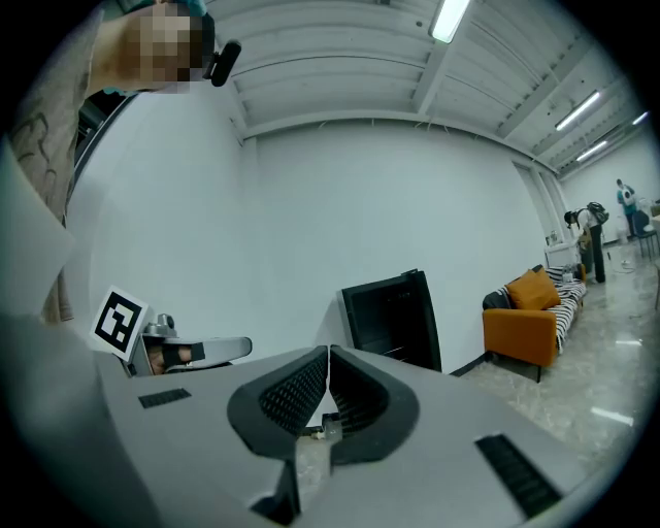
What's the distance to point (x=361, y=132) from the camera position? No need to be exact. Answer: 131 cm
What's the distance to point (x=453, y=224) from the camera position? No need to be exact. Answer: 114 cm
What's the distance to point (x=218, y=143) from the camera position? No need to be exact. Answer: 85 cm
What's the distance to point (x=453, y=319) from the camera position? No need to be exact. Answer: 103 cm
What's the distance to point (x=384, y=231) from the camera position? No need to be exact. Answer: 113 cm
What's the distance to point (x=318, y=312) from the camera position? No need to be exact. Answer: 105 cm
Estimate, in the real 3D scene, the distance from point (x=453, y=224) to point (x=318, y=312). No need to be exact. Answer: 137 cm
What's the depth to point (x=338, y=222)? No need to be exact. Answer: 114 cm
